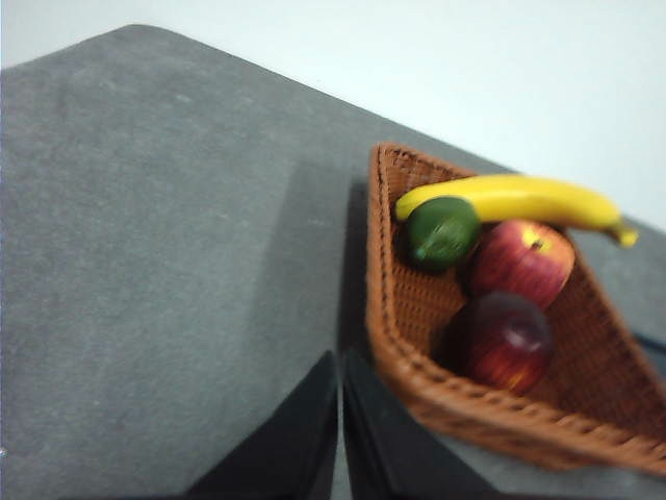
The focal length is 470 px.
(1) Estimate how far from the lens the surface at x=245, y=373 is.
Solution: 257 millimeters
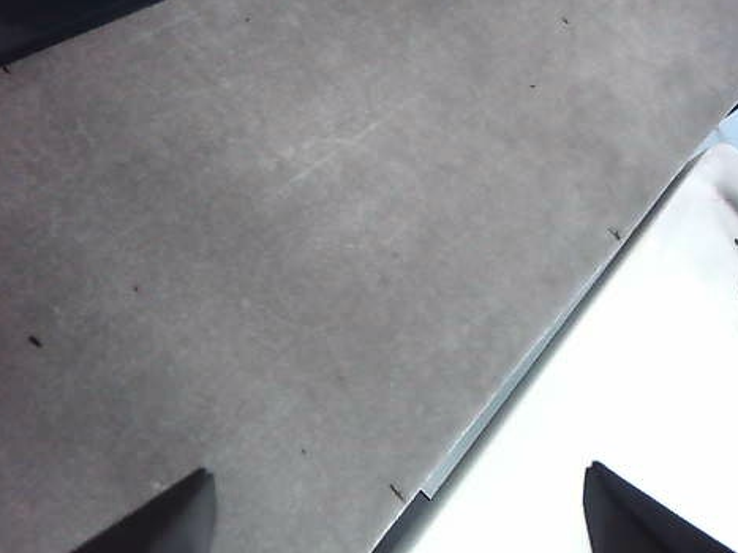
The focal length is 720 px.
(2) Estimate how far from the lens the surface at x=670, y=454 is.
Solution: 384 millimeters
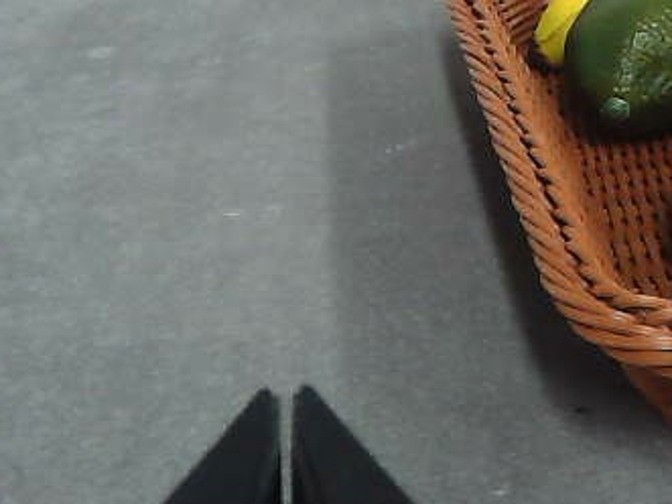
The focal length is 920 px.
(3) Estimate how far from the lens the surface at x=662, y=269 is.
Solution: 304 millimeters
